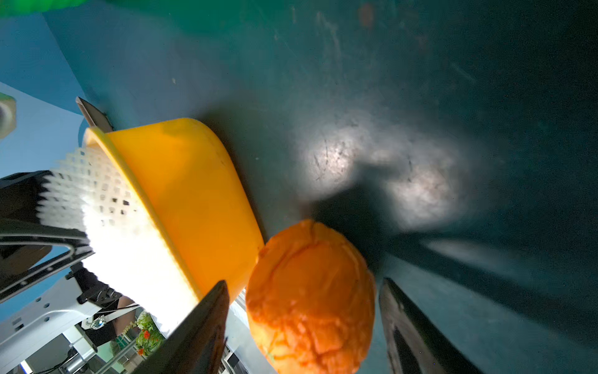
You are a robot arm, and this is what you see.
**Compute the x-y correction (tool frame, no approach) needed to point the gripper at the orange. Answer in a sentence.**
The offset is 0.4 centimetres right and 0.9 centimetres up.

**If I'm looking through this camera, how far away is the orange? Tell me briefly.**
Somewhere near 8.8 centimetres.

